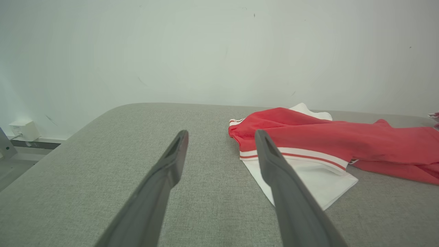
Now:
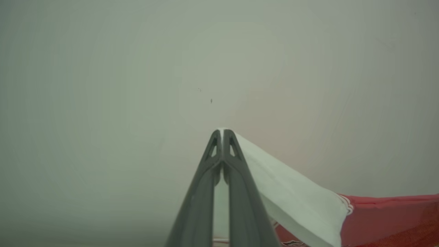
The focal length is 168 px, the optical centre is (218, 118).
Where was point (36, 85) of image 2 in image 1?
[150, 24]
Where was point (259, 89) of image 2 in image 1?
out of view
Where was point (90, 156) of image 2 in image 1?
[184, 61]
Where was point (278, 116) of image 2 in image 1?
[299, 10]
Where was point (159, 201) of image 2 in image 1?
[226, 85]
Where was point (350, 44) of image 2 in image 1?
out of view
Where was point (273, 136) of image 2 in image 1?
[297, 27]
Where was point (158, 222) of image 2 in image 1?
[227, 99]
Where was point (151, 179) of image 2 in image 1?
[219, 71]
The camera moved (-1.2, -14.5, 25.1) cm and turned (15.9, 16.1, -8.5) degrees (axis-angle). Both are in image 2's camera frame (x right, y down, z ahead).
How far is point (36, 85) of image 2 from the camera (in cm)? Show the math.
In image 1: (150, 24)
Lens distortion: too large to triangulate
Estimated depth ≈ 28.6 cm
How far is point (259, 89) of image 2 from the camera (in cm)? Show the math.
In image 1: out of view, so can't triangulate
Estimated depth ≈ 36.5 cm
